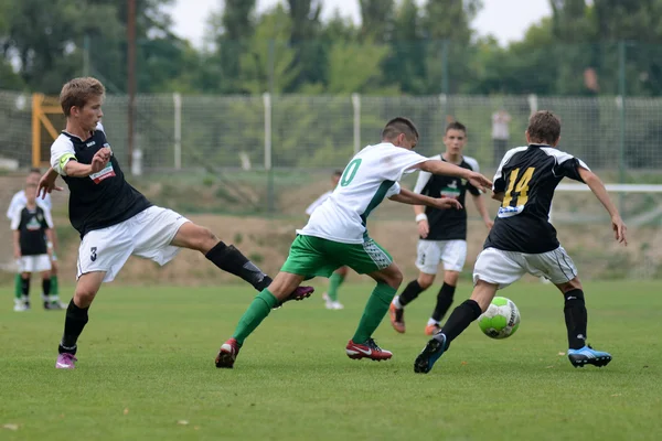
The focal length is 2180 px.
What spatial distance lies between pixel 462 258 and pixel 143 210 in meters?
8.03

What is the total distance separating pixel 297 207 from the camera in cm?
5925

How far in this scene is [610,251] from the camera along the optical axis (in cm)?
5600

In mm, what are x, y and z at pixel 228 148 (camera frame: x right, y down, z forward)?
(-2853, -2020, 60844)

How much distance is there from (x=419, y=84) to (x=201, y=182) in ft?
32.7

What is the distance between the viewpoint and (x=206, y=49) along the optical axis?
255 feet

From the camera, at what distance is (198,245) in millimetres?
16766

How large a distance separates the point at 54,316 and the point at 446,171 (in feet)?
48.7

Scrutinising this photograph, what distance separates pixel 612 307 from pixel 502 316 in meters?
15.4

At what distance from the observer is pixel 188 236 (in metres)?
16.7

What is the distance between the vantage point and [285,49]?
71.6 metres

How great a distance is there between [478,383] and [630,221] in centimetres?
4215

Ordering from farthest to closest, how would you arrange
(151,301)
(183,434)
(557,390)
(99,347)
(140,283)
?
(140,283) > (151,301) > (99,347) > (557,390) > (183,434)

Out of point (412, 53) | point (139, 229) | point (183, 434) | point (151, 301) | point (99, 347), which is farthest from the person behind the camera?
point (412, 53)

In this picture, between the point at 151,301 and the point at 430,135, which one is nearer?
the point at 151,301

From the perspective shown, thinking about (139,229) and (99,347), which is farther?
(99,347)

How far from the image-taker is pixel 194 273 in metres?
53.4

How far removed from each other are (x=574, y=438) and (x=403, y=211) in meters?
48.6

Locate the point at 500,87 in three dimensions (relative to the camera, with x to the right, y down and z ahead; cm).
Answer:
(558, -438, 7169)

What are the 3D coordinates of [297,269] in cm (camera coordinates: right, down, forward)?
(-26, 37, 1659)

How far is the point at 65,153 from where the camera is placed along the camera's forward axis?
15.7m

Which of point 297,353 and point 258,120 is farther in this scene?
point 258,120

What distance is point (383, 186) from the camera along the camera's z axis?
16562 mm
